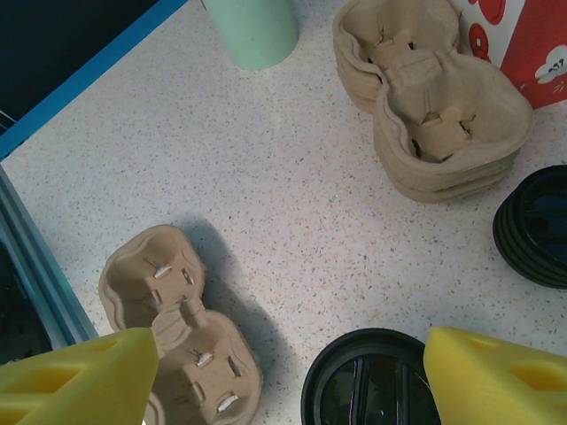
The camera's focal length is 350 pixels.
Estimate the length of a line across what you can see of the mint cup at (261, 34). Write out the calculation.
Physical span ≈ 10.6 cm
Opposite edges: (221, 34), (299, 34)
Apparent span = 299 − 221 = 78 px
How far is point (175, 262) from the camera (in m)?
0.39
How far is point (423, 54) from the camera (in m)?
0.29
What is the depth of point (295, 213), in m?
0.38
